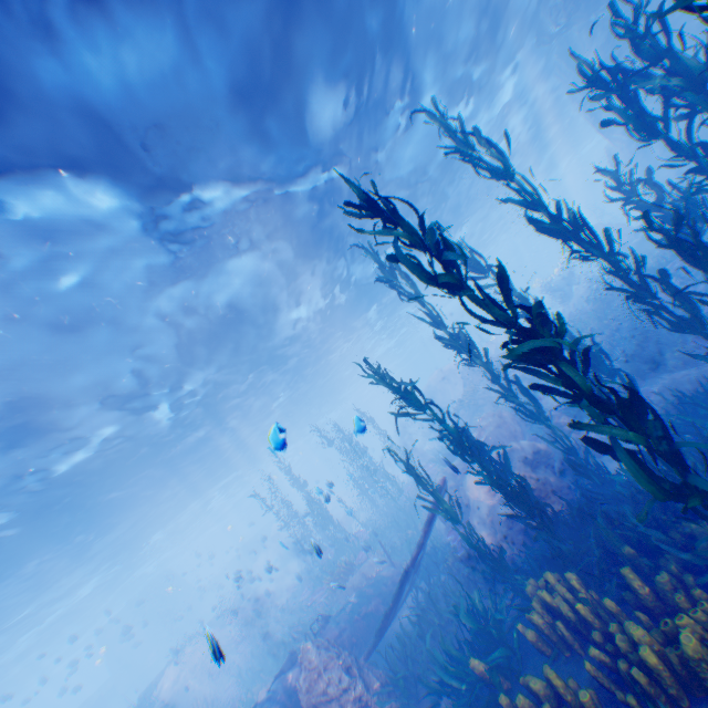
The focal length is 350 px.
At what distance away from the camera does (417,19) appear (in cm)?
1066

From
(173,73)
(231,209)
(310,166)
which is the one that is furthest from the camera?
(310,166)

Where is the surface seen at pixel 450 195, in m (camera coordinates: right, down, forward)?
(6.40, -10.49, 23.39)

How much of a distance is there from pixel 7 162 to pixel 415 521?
20.6 meters

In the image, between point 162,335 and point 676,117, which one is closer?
point 676,117

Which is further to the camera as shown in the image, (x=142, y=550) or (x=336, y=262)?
(x=142, y=550)

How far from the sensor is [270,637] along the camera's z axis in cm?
2127

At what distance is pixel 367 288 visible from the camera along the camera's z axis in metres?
25.4

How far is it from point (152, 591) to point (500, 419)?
49.7 meters

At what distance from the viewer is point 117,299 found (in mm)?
10492

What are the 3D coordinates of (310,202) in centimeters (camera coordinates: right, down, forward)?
(-167, -578, 1355)

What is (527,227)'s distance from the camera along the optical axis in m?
59.1

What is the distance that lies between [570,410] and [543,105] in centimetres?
2144

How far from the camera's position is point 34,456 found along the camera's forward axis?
13.1 m

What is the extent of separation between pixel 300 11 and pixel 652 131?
7.77 metres

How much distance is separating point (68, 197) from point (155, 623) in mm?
51755

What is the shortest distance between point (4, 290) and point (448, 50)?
15.4 meters

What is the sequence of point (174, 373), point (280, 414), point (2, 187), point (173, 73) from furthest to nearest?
point (280, 414) → point (174, 373) → point (173, 73) → point (2, 187)

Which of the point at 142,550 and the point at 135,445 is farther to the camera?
the point at 142,550

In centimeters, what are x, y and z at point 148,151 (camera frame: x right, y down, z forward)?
(-466, -461, 803)

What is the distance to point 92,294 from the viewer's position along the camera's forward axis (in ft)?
32.0

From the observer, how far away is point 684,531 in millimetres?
4824

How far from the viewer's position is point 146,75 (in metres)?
6.96
